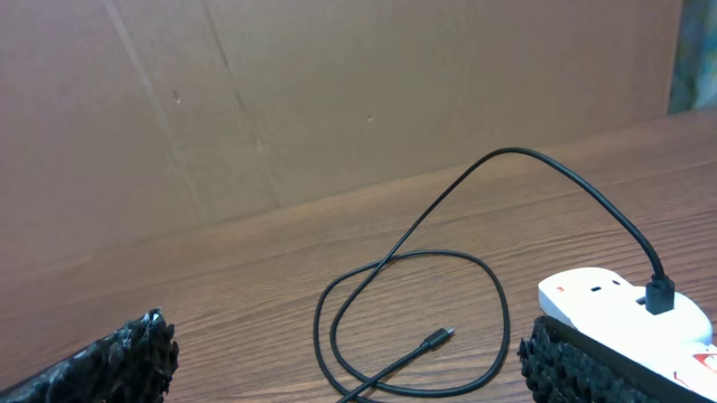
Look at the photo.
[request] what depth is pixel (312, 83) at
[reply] 57.2 cm
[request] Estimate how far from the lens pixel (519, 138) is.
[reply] 60.5 cm
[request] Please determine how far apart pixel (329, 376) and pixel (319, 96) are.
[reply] 41.8 cm
